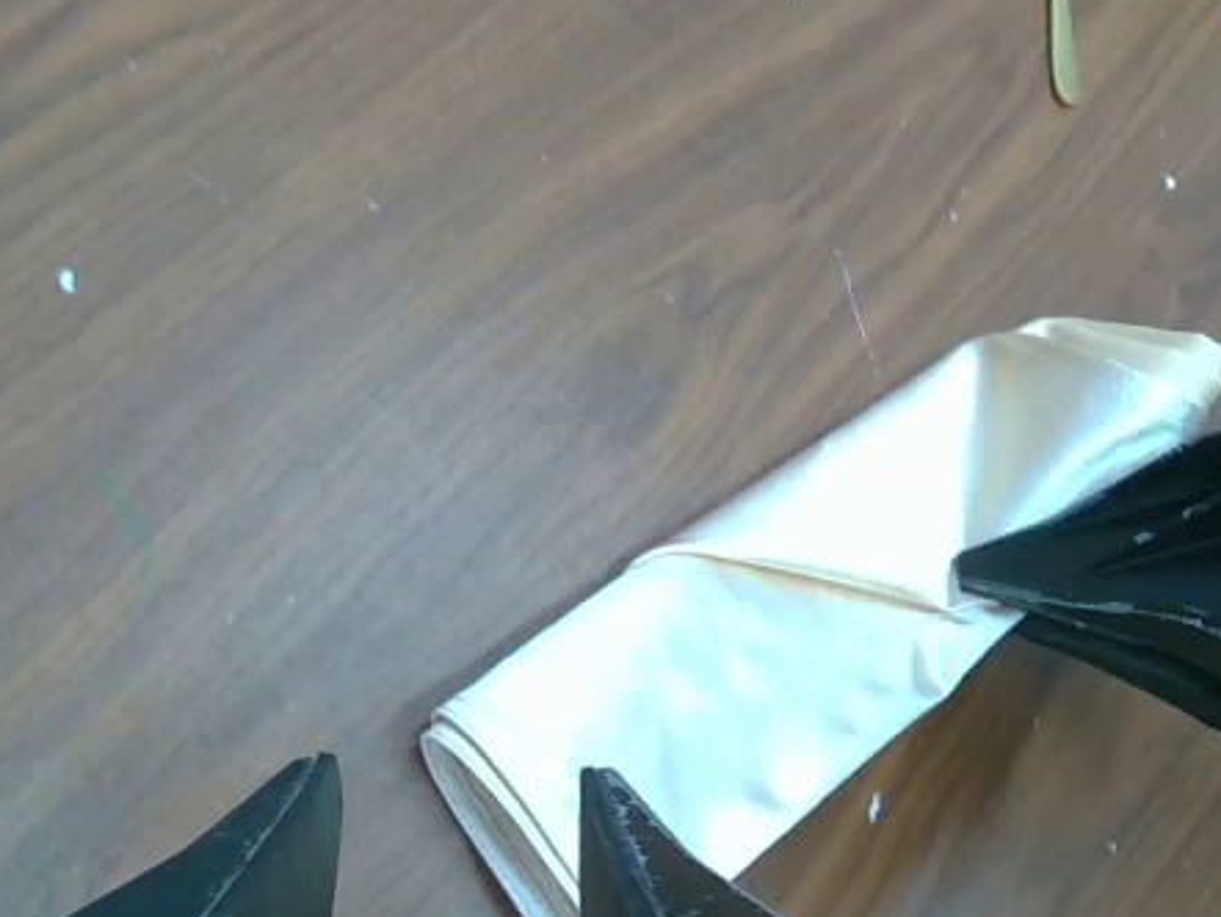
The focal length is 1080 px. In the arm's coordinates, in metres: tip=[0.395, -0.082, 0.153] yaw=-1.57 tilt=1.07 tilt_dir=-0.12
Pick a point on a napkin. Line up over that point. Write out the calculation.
Napkin: at (758, 655)
Going straight down, the gripper lands at: (356, 817)
Error right in the image ≈ 0.110 m
Error up in the image ≈ 0.045 m
Image right, in the arm's axes = (cos(yaw), sin(yaw)) = (cos(-1.57), sin(-1.57)) = (0.001, -1.000)
Image up, in the arm's axes = (-sin(yaw), cos(yaw)) = (1.000, 0.001)
Move = error right × image right + error up × image up = 0.110 × (0.001, -1.000) + 0.045 × (1.000, 0.001) = (0.045, -0.110) m
Target = tip + move = (0.395, -0.082) + (0.045, -0.110) = (0.440, -0.192) m
Distance to move = √(0.045² + (-0.110)²) = 0.119 m
Lined up to begin with (within 0.02 m)? 0.119 ≥ 0.02, so no
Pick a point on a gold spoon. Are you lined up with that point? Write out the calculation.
Gold spoon: at (1064, 75)
Going straight down, the gripper lands at: (356, 817)
Error right in the image ≈ 0.254 m
Error up in the image ≈ 0.275 m
Image right, in the arm's axes = (cos(yaw), sin(yaw)) = (cos(-1.57), sin(-1.57)) = (0.001, -1.000)
Image up, in the arm's axes = (-sin(yaw), cos(yaw)) = (1.000, 0.001)
Move = error right × image right + error up × image up = 0.254 × (0.001, -1.000) + 0.275 × (1.000, 0.001) = (0.275, -0.254) m
Target = tip + move = (0.395, -0.082) + (0.275, -0.254) = (0.670, -0.336) m
Distance to move = √(0.275² + (-0.254)²) = 0.374 m
Lined up (within 0.02 m)? 0.374 ≥ 0.02, so no
